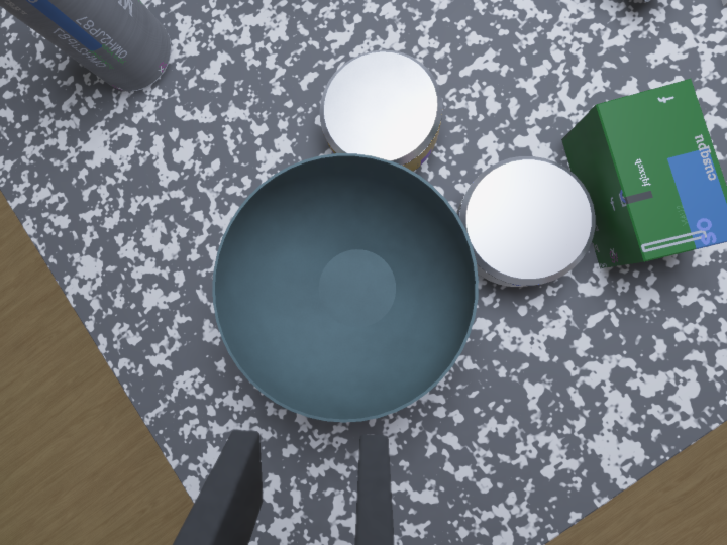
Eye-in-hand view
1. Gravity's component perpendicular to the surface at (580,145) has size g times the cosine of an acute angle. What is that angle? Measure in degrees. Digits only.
90
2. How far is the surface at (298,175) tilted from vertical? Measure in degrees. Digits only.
7
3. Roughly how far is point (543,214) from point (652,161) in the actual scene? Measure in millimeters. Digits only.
63
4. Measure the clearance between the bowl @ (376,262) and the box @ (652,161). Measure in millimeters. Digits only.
96
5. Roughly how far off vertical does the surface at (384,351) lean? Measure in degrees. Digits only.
46
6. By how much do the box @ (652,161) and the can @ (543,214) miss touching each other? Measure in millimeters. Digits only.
7
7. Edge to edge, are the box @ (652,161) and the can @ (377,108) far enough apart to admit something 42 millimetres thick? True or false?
True
